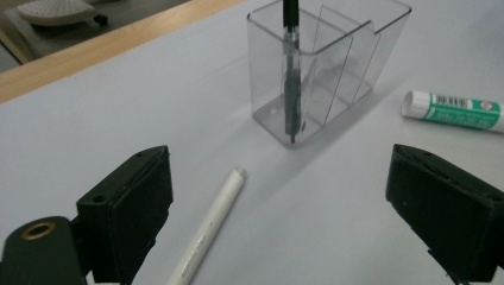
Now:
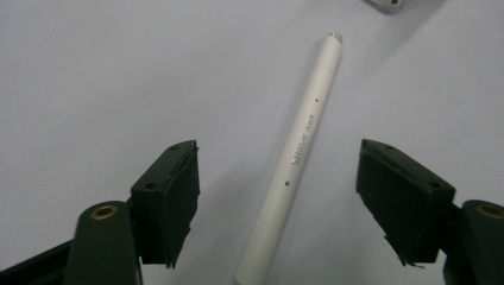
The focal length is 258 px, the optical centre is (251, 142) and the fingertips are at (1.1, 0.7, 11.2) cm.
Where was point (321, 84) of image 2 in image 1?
[218, 211]
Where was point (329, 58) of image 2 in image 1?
[230, 188]
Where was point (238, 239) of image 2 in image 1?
out of view
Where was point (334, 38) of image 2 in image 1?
[237, 172]
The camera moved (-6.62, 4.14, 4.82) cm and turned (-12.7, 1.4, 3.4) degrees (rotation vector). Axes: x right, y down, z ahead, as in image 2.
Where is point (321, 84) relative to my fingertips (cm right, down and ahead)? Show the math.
Match in image 1: (218, 211)
Lens distortion: small
With the camera's turn undone = (218, 211) rotated by (12.7, -1.4, -3.4) degrees = (215, 154)
Parallax in x = 215 - 321 = -106 px
Pixels from centre = 215 - 251 = -36 px
Depth = (focal length * move right - pixels from centre * move ahead) / parallax = (258 * (-6.62) - (-36) * 4.82) / (-106) = (-1707.96 - (-173.52)) / (-106) = -1534.44 / (-106) = 14.5 cm
Right of the camera = (x - centre x) * depth / focal length = (321 - 251) * 14.5 / 258 = 3.9 cm
Down from the camera = (y - centre y) * depth / focal length = (84 - 142) * 14.5 / 258 = -3.3 cm
From the fingertips = (right, down, depth) - fingertips = (3.9, -3.3, 14.5) - (1.1, 0.7, 11.2) = (2.8, -4.0, 3.3) cm
Between the fingers? no
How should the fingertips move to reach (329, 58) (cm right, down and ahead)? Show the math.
Match in image 1: (230, 188)
Lens distortion: small
With the camera's turn undone = (230, 188) rotated by (12.7, -1.4, -3.4) degrees = (225, 132)
Parallax in x = 225 - 329 = -104 px
Pixels from centre = 225 - 251 = -26 px
Depth = (focal length * move right - pixels from centre * move ahead) / parallax = (258 * (-6.62) - (-26) * 4.82) / (-104) = (-1707.96 - (-125.32)) / (-104) = -1582.64 / (-104) = 15.2 cm
Right of the camera = (x - centre x) * depth / focal length = (329 - 251) * 15.2 / 258 = 4.6 cm
Down from the camera = (y - centre y) * depth / focal length = (58 - 142) * 15.2 / 258 = -4.9 cm
From the fingertips = (right, down, depth) - fingertips = (4.6, -4.9, 15.2) - (1.1, 0.7, 11.2) = (3.5, -5.6, 4.0) cm
Between the fingers? no
